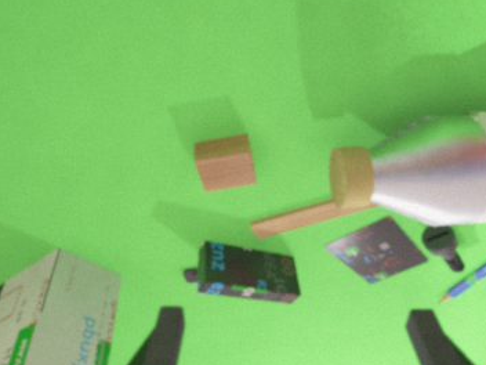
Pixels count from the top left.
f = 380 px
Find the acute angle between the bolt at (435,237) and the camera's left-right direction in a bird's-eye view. 53 degrees
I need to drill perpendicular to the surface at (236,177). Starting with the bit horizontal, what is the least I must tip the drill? 90 degrees
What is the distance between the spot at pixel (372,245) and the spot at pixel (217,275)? 12.1 cm
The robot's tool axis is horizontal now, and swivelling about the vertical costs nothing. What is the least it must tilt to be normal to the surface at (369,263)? 90 degrees
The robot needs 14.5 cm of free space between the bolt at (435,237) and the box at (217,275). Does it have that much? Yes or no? no
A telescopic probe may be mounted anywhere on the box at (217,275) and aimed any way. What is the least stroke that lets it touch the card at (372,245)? 2.4 cm
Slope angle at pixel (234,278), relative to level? 89 degrees
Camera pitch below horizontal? 43 degrees
